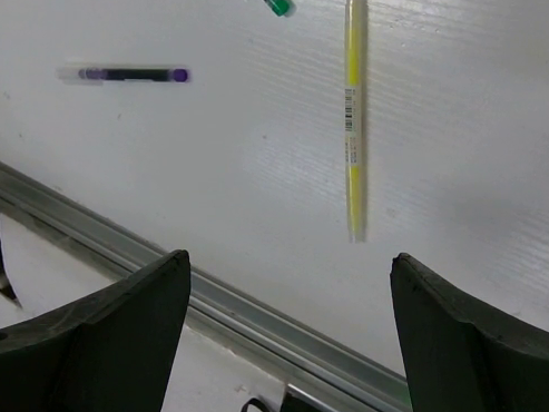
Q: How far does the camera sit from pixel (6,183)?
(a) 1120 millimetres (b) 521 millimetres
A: (b)
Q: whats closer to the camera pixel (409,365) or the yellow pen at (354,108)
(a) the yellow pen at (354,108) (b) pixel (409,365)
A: (b)
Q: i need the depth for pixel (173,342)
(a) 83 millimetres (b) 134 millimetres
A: (b)
